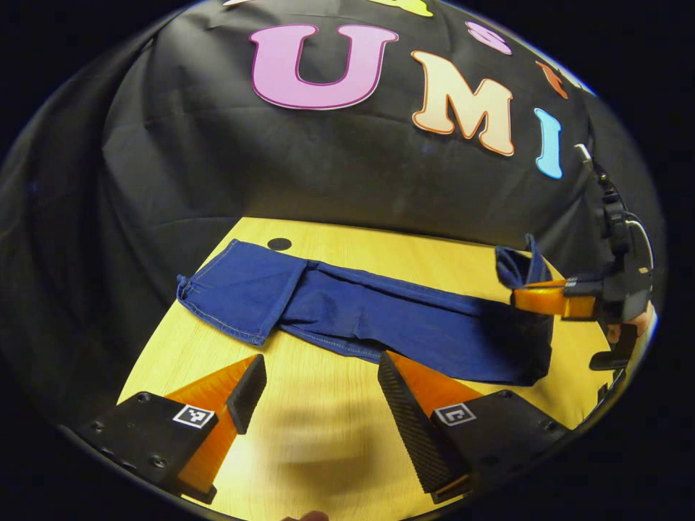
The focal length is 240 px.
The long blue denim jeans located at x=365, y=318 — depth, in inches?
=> 11.9 inches from the camera.
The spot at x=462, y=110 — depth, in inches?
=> 14.4 inches from the camera.
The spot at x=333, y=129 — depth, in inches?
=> 15.2 inches from the camera.
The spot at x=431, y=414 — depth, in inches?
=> 2.7 inches from the camera.
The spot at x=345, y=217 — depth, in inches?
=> 20.6 inches from the camera.
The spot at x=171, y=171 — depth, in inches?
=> 14.1 inches from the camera.
